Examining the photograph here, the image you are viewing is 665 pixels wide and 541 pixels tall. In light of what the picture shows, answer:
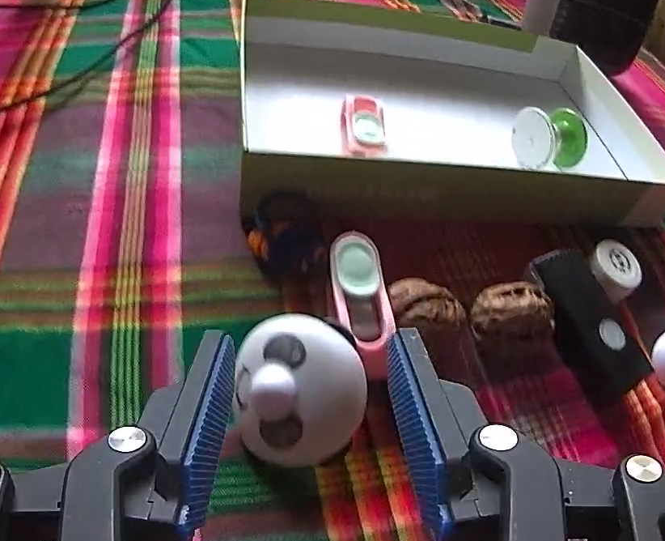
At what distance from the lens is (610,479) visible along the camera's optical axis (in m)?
0.073

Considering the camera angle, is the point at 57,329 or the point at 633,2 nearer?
the point at 57,329

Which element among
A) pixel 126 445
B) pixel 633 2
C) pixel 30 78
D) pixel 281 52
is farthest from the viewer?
pixel 633 2

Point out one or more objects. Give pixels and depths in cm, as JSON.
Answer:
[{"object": "white cap", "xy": [617, 268], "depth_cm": 19.7}, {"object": "shallow white box", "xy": [625, 119], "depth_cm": 26.7}, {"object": "black block", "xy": [594, 326], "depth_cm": 17.1}, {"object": "red toy car", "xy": [366, 125], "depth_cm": 21.0}, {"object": "white panda ball", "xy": [301, 390], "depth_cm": 13.7}, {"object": "green spool", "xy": [551, 138], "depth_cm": 22.8}]

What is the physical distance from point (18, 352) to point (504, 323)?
0.167m

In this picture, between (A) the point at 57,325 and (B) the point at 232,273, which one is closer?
(A) the point at 57,325

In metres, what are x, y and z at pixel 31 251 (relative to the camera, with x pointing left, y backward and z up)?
(0.117, -0.169, 0.005)

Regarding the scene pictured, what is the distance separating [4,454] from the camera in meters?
0.124

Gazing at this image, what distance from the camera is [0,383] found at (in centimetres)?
13.7

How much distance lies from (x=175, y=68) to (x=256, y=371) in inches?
7.54

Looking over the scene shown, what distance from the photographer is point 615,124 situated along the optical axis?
0.277 meters

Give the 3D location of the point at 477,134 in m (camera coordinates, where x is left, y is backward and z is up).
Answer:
(-0.082, -0.264, 0.074)

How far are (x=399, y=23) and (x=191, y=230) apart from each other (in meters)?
0.191

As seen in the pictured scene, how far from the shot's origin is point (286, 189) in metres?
0.184

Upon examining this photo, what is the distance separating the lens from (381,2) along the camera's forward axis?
36.7cm

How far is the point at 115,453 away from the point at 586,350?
16.1 centimetres

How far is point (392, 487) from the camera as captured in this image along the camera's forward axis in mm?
146

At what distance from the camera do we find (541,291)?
0.173m
